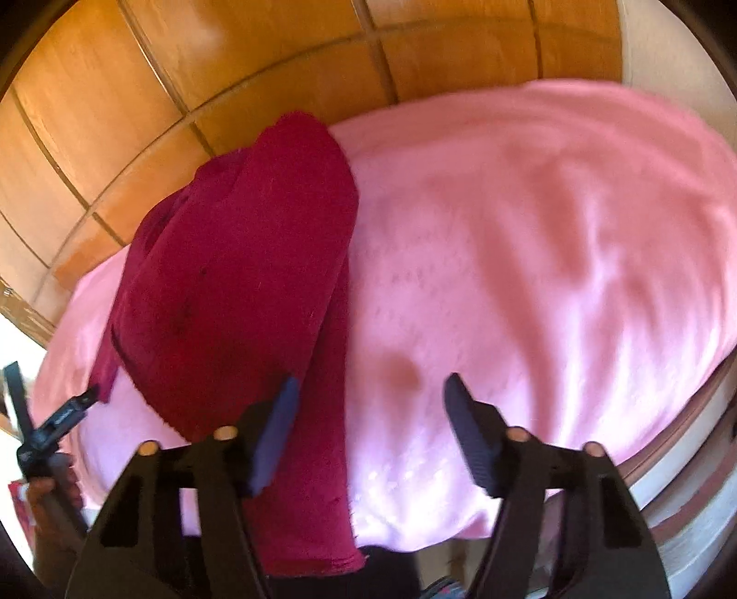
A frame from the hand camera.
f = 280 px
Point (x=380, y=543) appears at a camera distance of 12.0 centimetres.
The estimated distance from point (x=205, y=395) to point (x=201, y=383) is 0.9 centimetres.
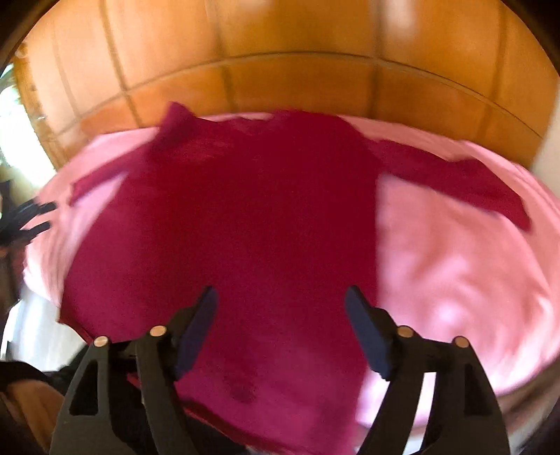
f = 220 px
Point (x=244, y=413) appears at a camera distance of 15.0 centimetres.
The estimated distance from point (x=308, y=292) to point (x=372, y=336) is 14.2 centimetres.
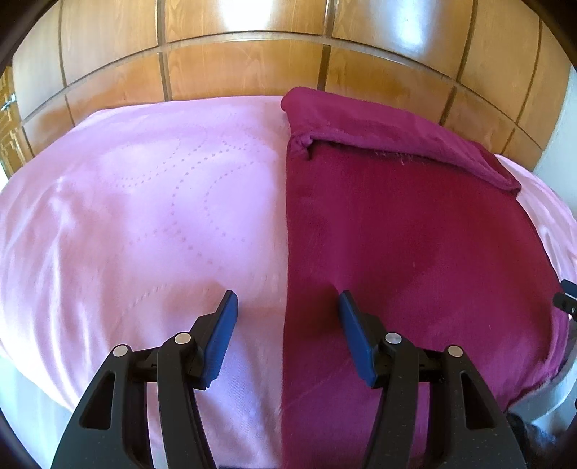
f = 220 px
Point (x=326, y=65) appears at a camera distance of 38.4 centimetres.
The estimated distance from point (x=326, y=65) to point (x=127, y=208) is 48.8 centimetres.
